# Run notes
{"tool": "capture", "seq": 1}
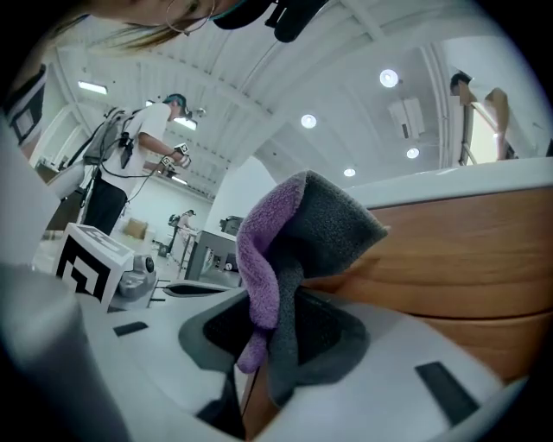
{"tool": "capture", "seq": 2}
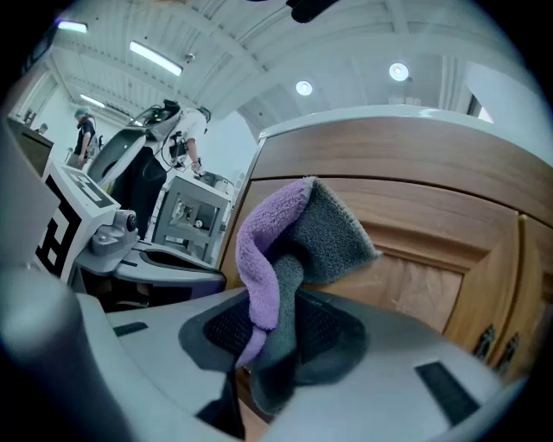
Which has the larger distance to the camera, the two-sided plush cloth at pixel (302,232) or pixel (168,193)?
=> Pixel (168,193)
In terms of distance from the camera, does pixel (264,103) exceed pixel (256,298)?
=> Yes
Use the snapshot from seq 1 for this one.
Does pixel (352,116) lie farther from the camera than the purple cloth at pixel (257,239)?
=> Yes
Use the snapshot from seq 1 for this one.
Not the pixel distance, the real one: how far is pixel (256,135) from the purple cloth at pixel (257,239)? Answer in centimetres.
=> 262 cm
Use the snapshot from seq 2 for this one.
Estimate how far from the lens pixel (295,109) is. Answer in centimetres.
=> 362 cm
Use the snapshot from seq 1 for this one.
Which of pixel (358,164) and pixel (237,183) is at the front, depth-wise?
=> Pixel (237,183)
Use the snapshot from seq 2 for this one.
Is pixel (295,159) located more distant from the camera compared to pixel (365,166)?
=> Yes
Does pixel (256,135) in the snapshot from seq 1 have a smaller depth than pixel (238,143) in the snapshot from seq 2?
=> Yes
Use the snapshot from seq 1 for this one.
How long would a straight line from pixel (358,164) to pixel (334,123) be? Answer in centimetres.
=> 208 cm
